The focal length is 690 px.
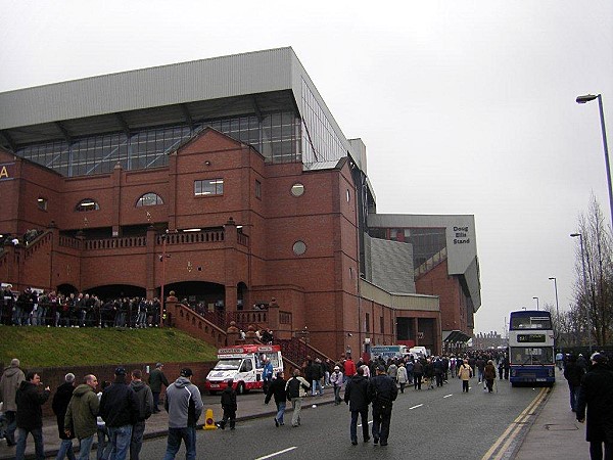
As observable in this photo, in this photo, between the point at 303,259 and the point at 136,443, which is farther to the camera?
the point at 303,259

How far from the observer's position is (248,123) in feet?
196

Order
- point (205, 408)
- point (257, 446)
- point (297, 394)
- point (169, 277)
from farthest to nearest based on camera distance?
point (169, 277)
point (205, 408)
point (297, 394)
point (257, 446)

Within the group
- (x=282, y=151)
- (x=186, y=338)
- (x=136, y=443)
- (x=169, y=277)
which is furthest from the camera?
(x=282, y=151)

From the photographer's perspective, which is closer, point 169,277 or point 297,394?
point 297,394

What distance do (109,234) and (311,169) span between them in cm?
1666

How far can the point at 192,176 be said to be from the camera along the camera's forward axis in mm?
50750

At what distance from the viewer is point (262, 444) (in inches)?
625

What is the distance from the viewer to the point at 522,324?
3756cm

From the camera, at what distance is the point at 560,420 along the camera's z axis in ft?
64.7

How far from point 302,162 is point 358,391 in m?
40.2

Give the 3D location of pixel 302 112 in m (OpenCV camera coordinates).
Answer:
(-0.31, -10.02, 59.31)

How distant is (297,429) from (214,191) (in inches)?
1289

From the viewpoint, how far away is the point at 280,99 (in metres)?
58.3

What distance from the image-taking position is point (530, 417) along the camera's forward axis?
20906 mm

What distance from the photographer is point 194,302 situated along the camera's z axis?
48750mm

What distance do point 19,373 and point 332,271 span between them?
36.0 m

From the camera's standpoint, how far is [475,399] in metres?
29.2

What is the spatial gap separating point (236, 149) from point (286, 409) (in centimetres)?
2772

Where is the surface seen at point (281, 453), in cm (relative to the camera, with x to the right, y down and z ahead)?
(-51, 455, 1412)

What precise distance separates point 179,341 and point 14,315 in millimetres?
10364

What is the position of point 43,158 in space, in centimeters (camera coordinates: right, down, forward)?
(-2491, -672, 6556)

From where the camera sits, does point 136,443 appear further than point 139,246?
No
